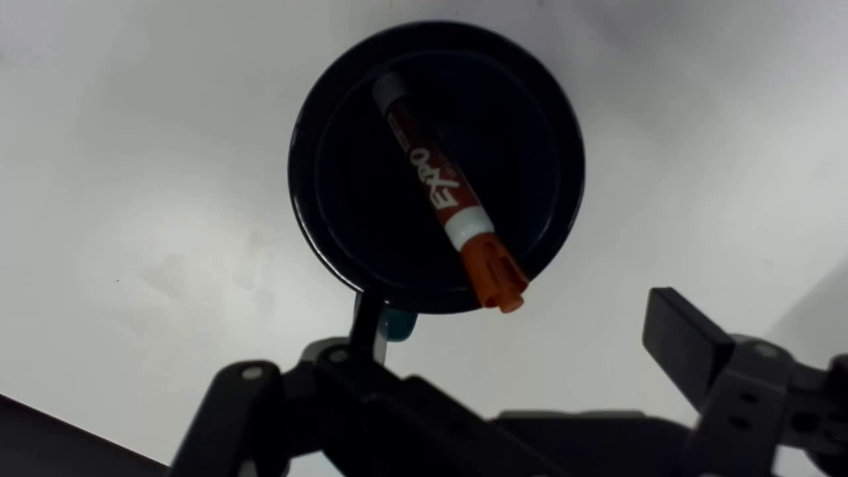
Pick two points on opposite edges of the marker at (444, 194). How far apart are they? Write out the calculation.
True size: about 1.6 cm
Endpoints: (429, 202), (467, 182)
Size in pixels = sqrt((467 - 429)^2 + (202 - 182)^2) = 43 px
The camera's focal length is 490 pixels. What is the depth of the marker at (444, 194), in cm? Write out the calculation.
Depth = focal length * true size / size in pixels = 490 * 1.6 / 43 = 18.2 cm
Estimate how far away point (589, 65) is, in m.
0.246
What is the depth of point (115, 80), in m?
0.232
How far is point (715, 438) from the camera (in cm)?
7.9
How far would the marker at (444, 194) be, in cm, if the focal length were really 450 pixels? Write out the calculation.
Depth = focal length * true size / size in pixels = 450 * 1.6 / 43 = 16.7 cm
